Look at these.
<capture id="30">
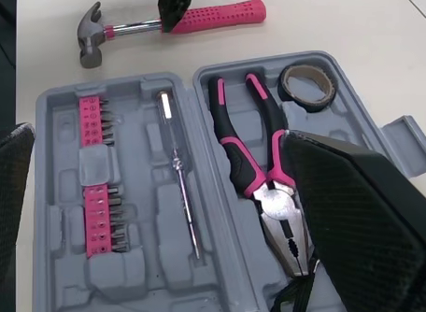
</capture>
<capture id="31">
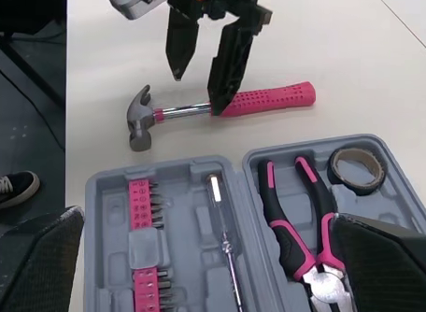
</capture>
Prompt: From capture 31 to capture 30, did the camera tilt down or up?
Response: Down.

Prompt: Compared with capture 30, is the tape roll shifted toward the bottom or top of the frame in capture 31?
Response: Bottom.

